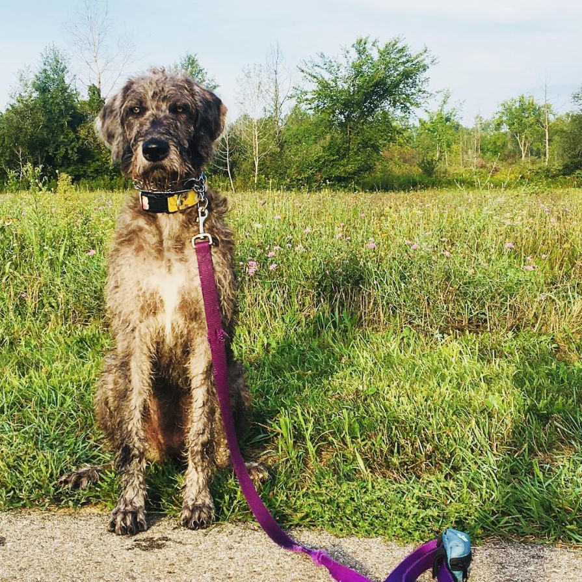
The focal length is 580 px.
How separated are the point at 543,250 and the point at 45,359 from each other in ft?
17.7

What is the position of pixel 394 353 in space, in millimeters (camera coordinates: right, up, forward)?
(829, -498, 4625)

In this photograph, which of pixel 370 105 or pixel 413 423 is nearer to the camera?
pixel 413 423

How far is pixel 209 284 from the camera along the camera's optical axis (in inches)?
112

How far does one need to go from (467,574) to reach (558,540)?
0.57 meters

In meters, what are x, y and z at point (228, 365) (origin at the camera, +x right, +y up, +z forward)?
(-0.36, -0.43, 3.35)

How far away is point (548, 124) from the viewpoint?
65.8 m

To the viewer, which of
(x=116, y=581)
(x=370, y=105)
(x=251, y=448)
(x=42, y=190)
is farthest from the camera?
(x=370, y=105)

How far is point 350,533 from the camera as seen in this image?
2.68m

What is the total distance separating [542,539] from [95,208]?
7265mm

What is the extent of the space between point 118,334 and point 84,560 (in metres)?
1.09

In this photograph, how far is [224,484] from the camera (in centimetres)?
309

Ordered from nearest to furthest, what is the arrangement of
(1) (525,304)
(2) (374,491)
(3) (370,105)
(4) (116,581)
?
(4) (116,581), (2) (374,491), (1) (525,304), (3) (370,105)

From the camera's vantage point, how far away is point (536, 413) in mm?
3633

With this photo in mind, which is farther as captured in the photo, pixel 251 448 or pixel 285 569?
pixel 251 448

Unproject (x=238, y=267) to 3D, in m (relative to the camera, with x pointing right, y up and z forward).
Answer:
(-0.54, 0.24, 5.94)

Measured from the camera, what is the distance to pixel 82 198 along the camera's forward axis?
10.5 metres

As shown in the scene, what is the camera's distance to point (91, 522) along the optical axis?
2.81 meters

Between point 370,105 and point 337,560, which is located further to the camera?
point 370,105

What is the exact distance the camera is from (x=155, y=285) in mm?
2947

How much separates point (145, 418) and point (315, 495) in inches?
39.2

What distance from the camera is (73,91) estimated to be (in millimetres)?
48531

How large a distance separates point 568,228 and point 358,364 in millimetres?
4049
